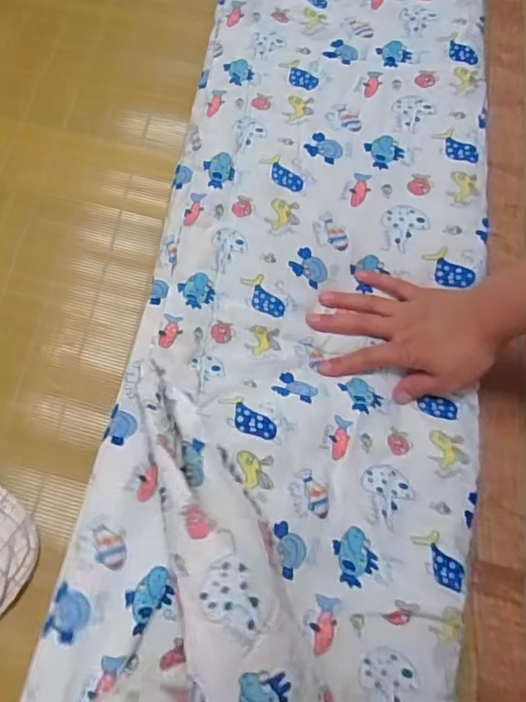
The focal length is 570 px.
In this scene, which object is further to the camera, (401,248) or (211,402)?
(401,248)

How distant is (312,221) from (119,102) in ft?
0.888

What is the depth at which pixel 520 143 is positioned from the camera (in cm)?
67.4

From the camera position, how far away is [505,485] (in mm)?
615

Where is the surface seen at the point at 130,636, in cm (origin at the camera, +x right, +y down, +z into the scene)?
(-9.6, 18.3, 44.4)

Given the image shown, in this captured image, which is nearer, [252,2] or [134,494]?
[134,494]

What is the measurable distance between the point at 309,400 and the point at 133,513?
181 mm

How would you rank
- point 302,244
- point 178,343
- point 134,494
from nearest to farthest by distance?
point 134,494 → point 178,343 → point 302,244

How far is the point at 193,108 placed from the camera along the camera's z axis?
1.989ft

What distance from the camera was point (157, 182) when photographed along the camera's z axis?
0.609 meters

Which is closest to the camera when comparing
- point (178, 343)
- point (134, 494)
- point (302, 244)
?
point (134, 494)

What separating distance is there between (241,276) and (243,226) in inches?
2.19

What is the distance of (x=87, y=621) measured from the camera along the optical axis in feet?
1.435

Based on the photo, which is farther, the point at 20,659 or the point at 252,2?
the point at 252,2

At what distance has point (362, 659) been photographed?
499 millimetres

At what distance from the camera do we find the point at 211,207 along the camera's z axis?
0.571m

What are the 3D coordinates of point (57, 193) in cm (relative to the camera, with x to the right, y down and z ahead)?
(-22.5, -17.4, 57.5)

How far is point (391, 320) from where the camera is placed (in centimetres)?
58.1

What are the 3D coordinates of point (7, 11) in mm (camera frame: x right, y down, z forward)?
(-333, -444, 618)

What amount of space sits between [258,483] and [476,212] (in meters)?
0.352

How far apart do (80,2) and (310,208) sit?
416 mm

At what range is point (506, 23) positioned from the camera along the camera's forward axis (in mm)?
710

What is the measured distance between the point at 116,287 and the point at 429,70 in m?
0.435
